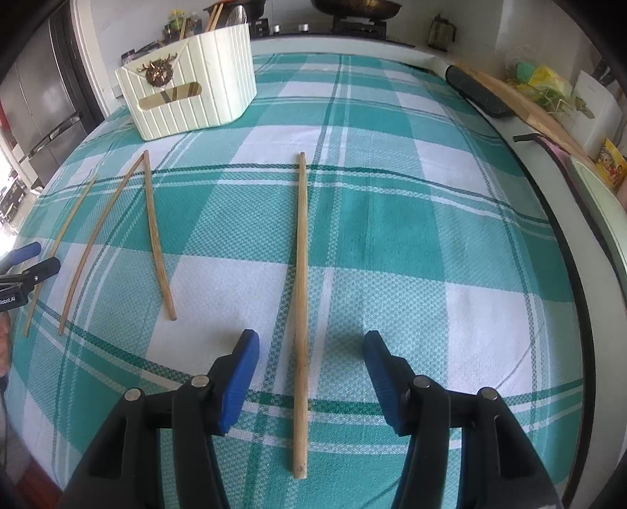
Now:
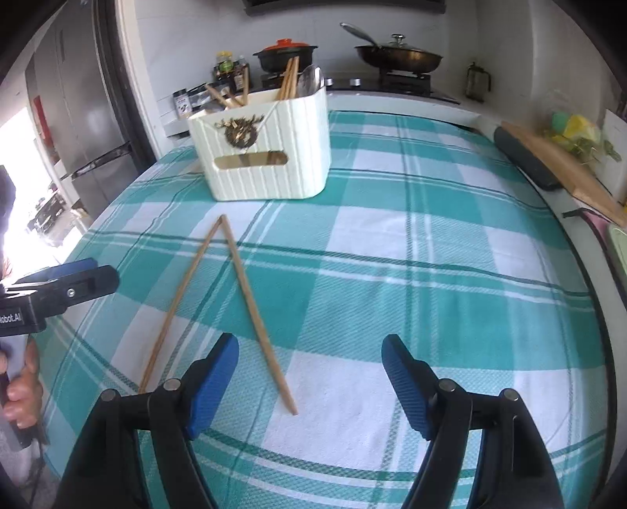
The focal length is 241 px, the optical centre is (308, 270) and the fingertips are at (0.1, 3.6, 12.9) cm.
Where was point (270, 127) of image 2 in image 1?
[184, 61]
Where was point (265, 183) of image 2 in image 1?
[183, 115]
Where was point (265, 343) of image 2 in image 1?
[156, 252]
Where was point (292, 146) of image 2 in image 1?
[205, 75]
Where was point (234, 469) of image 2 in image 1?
[124, 385]
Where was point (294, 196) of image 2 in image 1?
[211, 124]
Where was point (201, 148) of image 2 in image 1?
[127, 94]
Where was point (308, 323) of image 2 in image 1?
[198, 229]
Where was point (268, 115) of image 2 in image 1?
[181, 51]
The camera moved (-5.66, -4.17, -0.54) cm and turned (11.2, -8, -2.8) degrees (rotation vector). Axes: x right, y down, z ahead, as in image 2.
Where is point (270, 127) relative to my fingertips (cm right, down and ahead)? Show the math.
In image 1: (184, 61)
Lens distortion: too large to triangulate
Depth ≈ 21.7 cm
Right of the camera ≈ -3.9 cm
Down from the camera ≈ -15.0 cm
Offset = (right, down, depth) - fingertips = (-3.9, -15.0, 21.7) - (0.1, 3.6, 12.9) = (-4.0, -18.6, 8.8) cm
Is that point where the fingertips would close? no
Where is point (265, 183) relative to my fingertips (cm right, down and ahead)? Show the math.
In image 1: (183, 115)
Lens distortion: too large to triangulate
Depth ≈ 27.6 cm
Right of the camera ≈ -5.3 cm
Down from the camera ≈ -10.6 cm
Offset = (right, down, depth) - fingertips = (-5.3, -10.6, 27.6) - (0.1, 3.6, 12.9) = (-5.4, -14.2, 14.7) cm
Is that point where the fingertips would close? no
